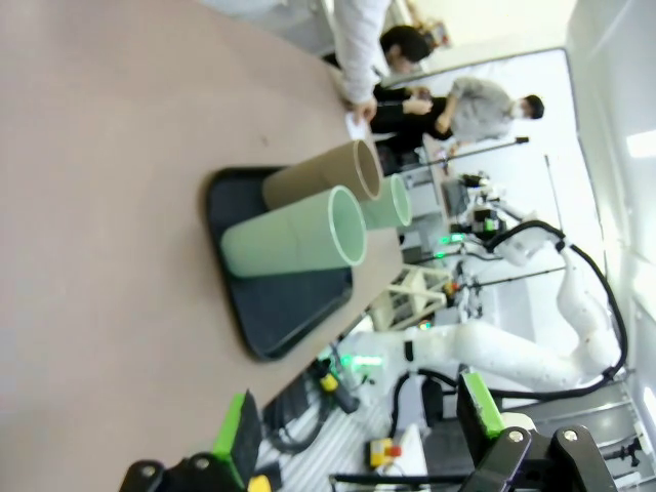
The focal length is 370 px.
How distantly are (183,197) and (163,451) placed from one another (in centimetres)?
27.7

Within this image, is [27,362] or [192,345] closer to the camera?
[27,362]

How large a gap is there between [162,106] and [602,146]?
3.712 meters

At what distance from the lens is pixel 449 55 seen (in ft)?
9.810

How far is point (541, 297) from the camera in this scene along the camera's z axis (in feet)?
8.824

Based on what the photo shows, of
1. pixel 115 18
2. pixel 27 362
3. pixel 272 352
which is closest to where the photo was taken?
pixel 27 362

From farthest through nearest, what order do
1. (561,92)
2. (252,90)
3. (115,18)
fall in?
1. (561,92)
2. (252,90)
3. (115,18)

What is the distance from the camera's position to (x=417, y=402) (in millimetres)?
2265

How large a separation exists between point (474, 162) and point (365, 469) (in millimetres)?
2799

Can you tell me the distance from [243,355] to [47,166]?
1.022ft

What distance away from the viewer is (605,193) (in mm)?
2894

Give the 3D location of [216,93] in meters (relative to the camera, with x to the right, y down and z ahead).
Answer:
(-0.160, -0.224, 0.479)

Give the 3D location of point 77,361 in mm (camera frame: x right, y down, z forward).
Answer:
(-214, 92, 256)

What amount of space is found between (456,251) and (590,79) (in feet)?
7.199

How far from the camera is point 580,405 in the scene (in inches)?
113.53

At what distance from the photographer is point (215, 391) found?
39.0 centimetres

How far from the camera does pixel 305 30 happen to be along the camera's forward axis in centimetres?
123.5

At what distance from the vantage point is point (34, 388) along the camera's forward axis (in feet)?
0.698

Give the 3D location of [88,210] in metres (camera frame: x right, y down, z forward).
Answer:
(-0.222, -0.039, 0.292)

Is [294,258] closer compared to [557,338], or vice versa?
[294,258]

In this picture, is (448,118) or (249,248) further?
(448,118)

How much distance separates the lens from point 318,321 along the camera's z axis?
0.597 meters

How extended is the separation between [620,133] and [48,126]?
3562mm
